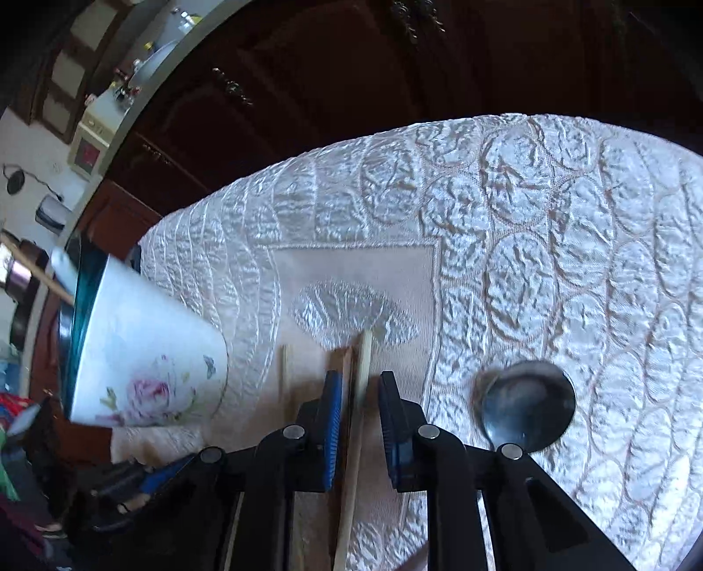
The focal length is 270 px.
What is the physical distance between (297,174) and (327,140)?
1.854ft

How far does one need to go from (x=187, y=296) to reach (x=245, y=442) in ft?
0.476

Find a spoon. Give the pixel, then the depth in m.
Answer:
(527, 403), 0.085 m

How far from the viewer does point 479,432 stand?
0.320 ft

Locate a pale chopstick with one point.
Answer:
[364, 351]

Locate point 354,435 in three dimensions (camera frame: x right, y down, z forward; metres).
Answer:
(0.000, 0.058, 0.119)

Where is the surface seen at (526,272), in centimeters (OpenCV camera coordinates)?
(6.8, -1.6, 9.1)

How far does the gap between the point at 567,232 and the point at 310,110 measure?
62.4 centimetres

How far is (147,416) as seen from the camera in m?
0.124

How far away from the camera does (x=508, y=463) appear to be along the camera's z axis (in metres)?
0.062

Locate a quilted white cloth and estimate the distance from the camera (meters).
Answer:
[548, 219], 0.082 meters

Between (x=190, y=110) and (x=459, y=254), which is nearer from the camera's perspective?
(x=459, y=254)

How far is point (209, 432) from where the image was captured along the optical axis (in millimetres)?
168

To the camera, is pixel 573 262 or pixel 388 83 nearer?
pixel 573 262

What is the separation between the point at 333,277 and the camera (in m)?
0.140

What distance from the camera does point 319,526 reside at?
0.360 feet

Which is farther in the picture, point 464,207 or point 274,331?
point 274,331

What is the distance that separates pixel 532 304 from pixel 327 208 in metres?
0.105

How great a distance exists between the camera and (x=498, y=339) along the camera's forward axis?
10.0cm

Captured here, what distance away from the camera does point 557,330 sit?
87 mm
